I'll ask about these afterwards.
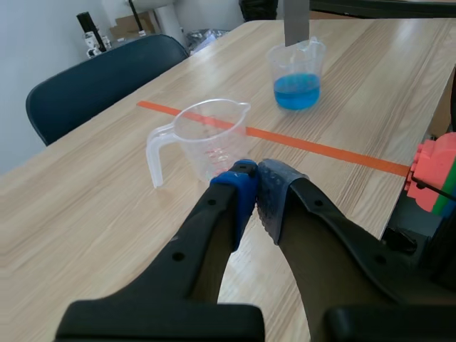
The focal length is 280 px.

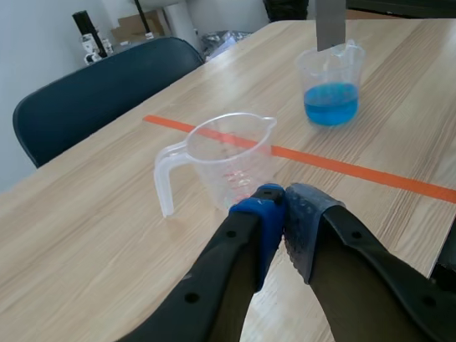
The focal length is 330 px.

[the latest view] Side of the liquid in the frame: right.
